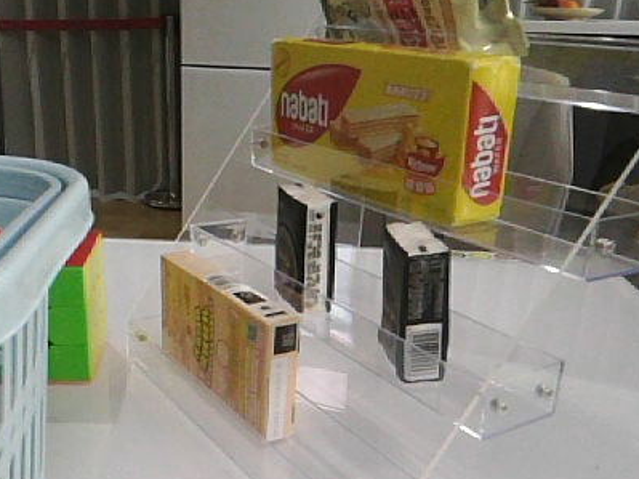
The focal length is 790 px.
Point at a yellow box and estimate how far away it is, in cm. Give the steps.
Pixel: (404, 128)
Edges: (383, 206), (397, 48)
Size in pixels = sqrt((397 - 383)^2 + (206 - 48)^2) = 159 px
Physical size: about 9.2 cm
Distance = focal length * physical size / size in pixels = 790 * 9.2 / 159 = 45.7 cm
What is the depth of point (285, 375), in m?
0.484
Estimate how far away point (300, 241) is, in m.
0.496
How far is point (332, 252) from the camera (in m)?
0.500
